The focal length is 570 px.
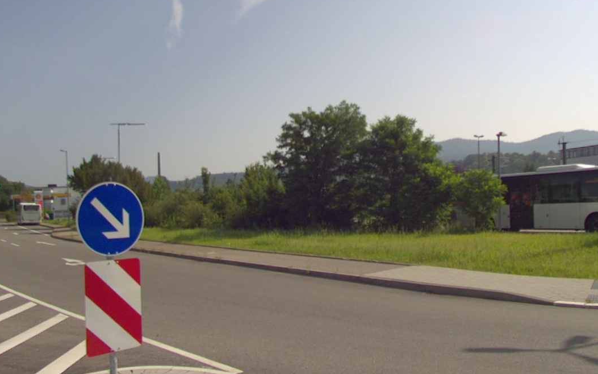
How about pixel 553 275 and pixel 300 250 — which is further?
pixel 300 250

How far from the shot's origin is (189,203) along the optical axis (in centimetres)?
3794

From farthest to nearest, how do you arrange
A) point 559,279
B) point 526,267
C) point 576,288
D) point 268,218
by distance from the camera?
1. point 268,218
2. point 526,267
3. point 559,279
4. point 576,288

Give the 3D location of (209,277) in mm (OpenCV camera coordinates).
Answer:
(-2279, 2262, 14514)

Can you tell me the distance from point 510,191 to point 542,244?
11794 millimetres

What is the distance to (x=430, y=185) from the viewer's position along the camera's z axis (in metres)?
26.7

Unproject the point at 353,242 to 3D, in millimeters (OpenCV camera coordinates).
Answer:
(2074, 2048, 21191)

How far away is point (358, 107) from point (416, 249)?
15264 mm

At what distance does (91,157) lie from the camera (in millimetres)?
66515

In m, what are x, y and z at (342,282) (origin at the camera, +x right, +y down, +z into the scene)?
(1.04, 2.18, 13.15)

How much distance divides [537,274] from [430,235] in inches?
436

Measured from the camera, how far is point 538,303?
31.2ft

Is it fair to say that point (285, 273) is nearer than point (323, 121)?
Yes

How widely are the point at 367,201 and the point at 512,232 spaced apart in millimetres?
8017

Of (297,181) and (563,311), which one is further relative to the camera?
(297,181)

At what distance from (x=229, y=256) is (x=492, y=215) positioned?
1314 cm

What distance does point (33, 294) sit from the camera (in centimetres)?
1173

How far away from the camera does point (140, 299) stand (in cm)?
1087

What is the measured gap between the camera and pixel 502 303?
9.49 meters

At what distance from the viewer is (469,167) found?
1003 inches

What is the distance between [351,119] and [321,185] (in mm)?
3671

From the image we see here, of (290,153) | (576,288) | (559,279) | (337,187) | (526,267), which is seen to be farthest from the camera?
(290,153)

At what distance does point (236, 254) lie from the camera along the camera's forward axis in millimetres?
19960
